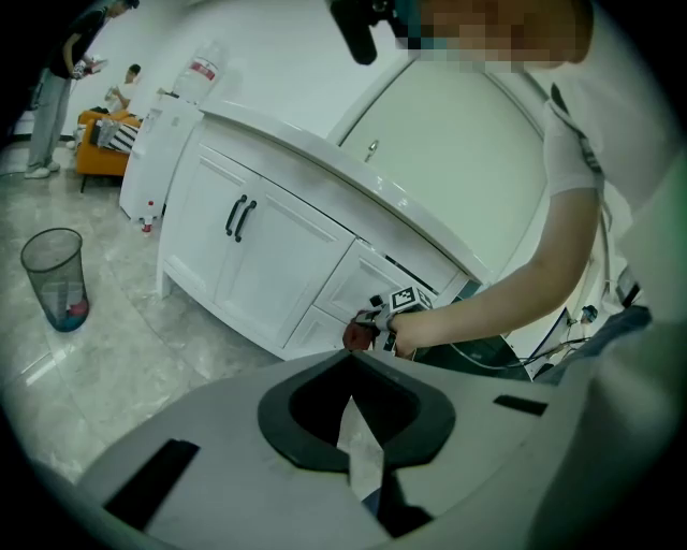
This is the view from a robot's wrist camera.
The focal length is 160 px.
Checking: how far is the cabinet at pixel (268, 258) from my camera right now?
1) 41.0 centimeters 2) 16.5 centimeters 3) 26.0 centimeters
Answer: 1
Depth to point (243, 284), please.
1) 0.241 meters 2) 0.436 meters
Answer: 2
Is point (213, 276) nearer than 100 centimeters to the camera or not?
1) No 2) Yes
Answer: 2
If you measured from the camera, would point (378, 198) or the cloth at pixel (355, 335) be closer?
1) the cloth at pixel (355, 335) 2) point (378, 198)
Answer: 2
